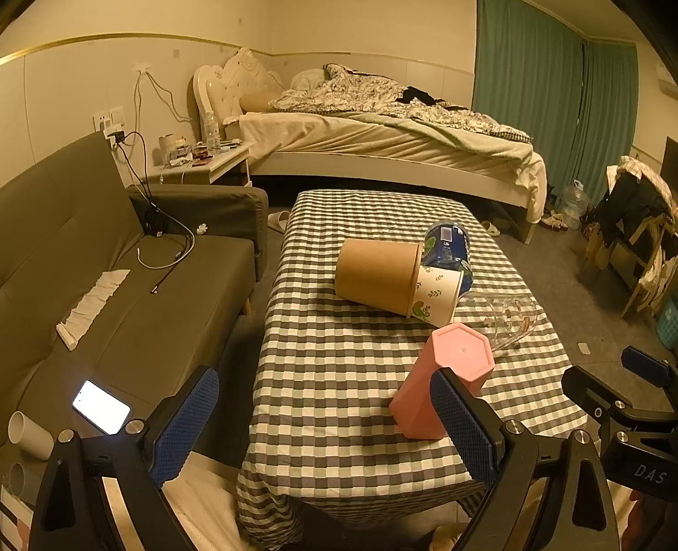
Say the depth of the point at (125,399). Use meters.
0.376 meters
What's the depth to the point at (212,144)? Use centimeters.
106.0 centimeters
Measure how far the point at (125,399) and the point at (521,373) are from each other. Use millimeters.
652 millimeters
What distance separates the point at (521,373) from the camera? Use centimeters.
25.9 centimeters
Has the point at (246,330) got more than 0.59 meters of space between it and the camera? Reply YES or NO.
YES
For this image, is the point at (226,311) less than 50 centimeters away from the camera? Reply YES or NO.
NO
